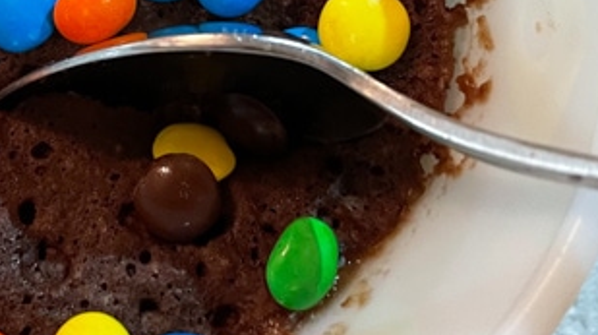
Is the green candy at (302,264)'s width under 3 cm? Return JSON.
Answer: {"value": true}
Along the viewing direction, how far away is the green candy at (302,264), in cm? Return JSON.
Answer: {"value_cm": 24}
